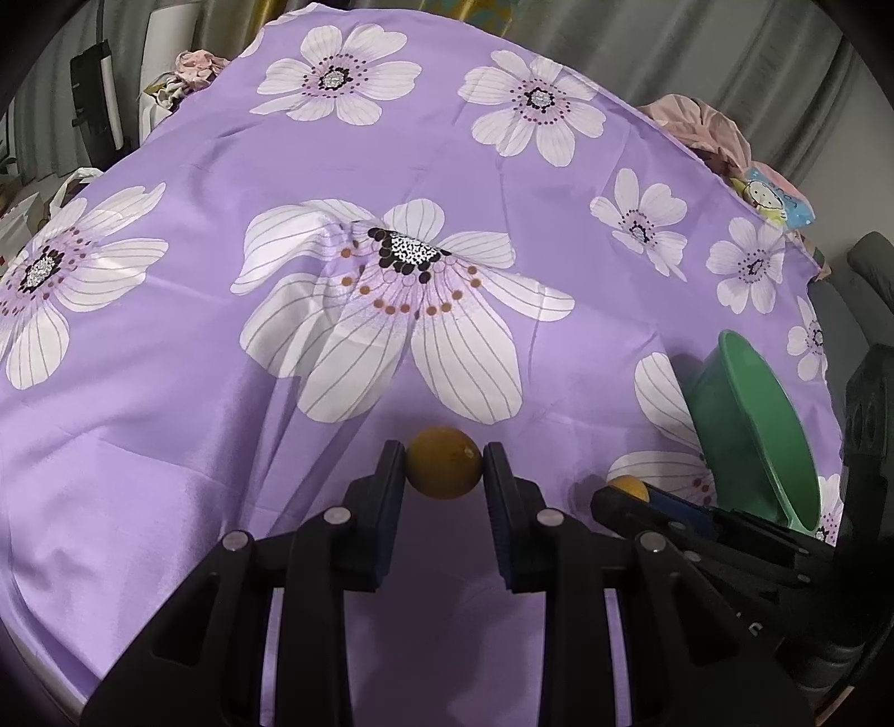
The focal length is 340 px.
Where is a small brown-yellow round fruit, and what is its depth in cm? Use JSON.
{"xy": [443, 456], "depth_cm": 11.0}
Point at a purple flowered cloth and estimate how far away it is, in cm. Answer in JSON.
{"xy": [390, 166], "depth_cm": 32.9}
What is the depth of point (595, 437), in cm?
20.1
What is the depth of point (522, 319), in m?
0.22
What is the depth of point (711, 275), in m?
0.55
